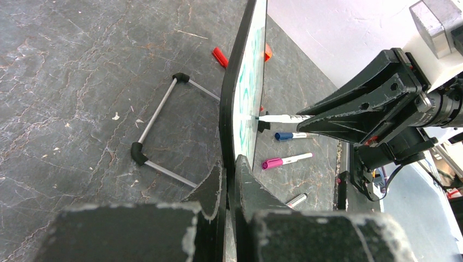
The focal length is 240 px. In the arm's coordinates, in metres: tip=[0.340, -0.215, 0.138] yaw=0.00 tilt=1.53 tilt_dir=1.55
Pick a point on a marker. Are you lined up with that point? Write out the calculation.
Marker: at (275, 162)
Where the gripper would land, going straight down: (163, 215)
Offset right in the image ~ 0.159 m
Offset up in the image ~ 0.110 m
Image right, in the arm's axes = (cos(yaw), sin(yaw)) = (cos(0.00), sin(0.00)) = (1.000, 0.000)
Image up, in the arm's axes = (-sin(yaw), cos(yaw)) = (0.000, 1.000)
Move = offset right * image right + offset up * image up = 0.159 * (1.000, 0.000) + 0.110 * (0.000, 1.000) = (0.159, 0.110) m
New position = tip + move = (0.340, -0.215) + (0.159, 0.110) = (0.499, -0.105) m
Length of the move = sqrt(0.159**2 + 0.110**2) = 0.193 m
Lined up (within 0.02 m)? 0.193 >= 0.02, so no
